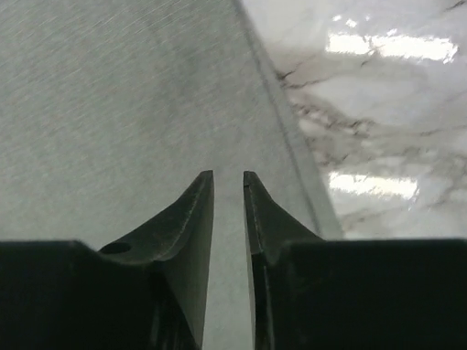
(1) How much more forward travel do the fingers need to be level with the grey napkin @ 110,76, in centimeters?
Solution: Looks like 9 cm.
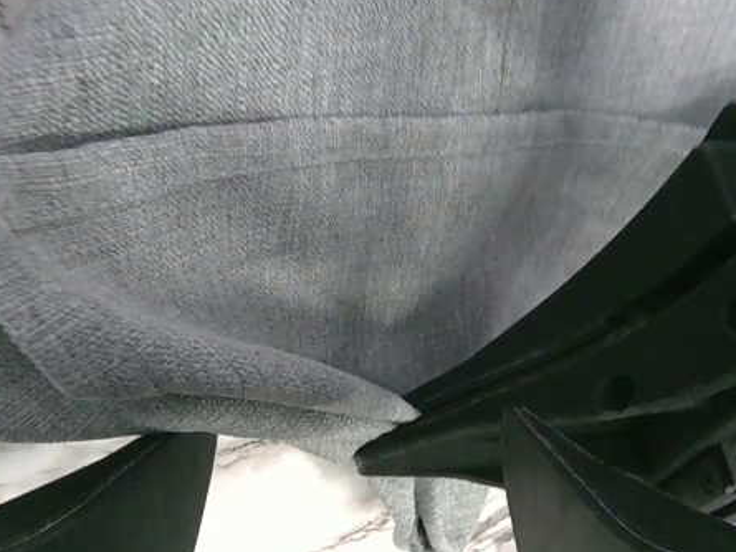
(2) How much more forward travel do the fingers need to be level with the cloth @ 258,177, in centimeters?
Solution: Looks like 4 cm.
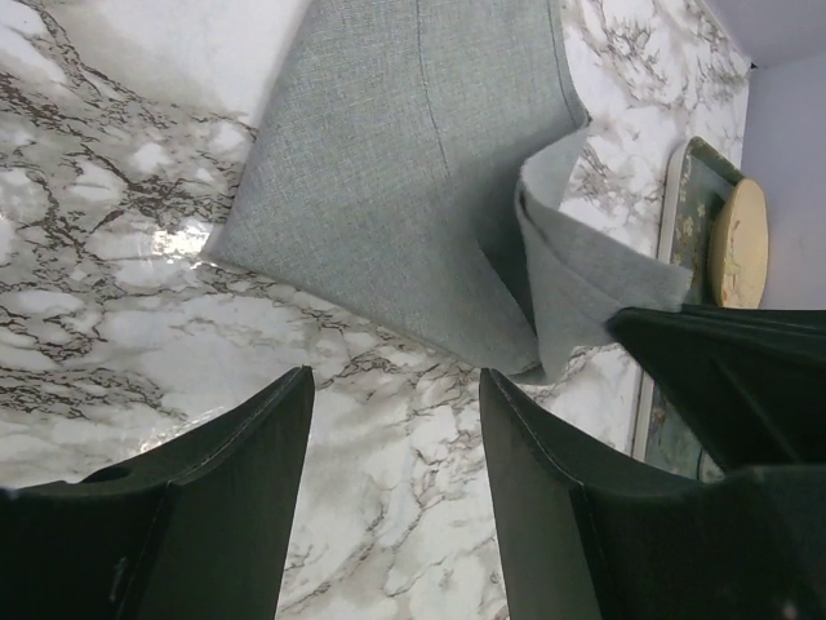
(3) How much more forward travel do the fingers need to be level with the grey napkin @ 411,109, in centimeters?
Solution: Looks like 21 cm.
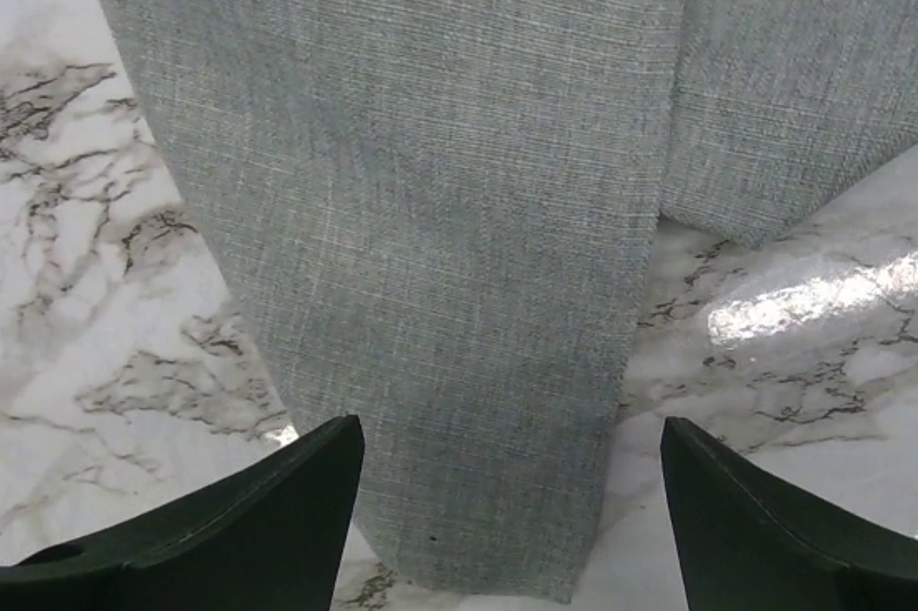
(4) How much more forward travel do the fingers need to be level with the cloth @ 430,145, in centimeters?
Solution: Looks like 6 cm.
